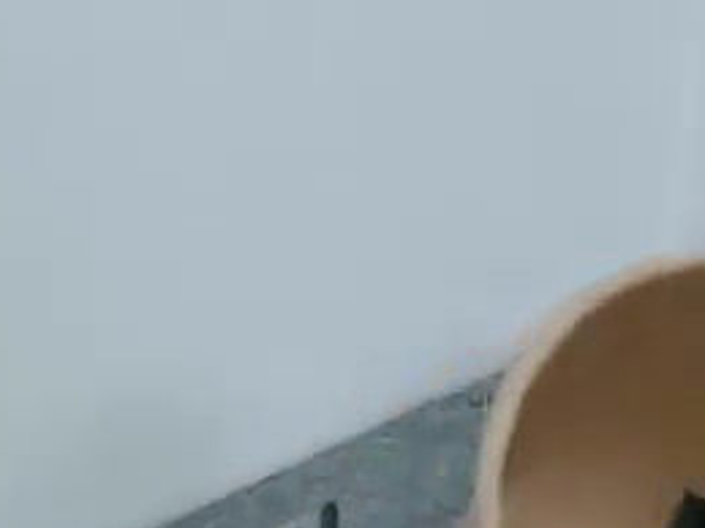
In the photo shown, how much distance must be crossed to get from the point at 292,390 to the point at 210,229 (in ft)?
0.299

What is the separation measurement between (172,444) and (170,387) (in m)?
0.025

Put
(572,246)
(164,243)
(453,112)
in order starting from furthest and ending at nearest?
(572,246) > (453,112) > (164,243)

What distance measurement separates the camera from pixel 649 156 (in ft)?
2.194

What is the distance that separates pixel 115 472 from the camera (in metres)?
0.497

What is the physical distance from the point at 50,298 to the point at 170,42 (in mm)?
103

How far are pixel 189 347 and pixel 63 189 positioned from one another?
0.092 metres

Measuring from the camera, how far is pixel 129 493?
50.1 cm

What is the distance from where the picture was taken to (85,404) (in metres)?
0.486

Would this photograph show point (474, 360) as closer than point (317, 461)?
No

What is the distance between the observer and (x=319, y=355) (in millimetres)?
554

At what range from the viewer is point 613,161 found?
650mm

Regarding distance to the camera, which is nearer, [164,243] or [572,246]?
[164,243]

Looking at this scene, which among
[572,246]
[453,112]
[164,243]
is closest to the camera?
[164,243]

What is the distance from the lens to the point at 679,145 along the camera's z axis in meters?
0.685

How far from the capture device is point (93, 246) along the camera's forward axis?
1.527 feet

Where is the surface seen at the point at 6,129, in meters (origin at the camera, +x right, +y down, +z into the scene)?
(-0.116, -0.045, 0.427)

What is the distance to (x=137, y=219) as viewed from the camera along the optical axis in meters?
0.472

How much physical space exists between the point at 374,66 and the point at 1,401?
201 millimetres

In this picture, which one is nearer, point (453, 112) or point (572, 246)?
point (453, 112)

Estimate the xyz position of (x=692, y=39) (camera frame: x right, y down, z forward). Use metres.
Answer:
(0.182, -0.120, 0.657)

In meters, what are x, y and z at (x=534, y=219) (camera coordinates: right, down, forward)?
(0.092, -0.023, 0.621)

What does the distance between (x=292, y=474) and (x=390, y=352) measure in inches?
4.64
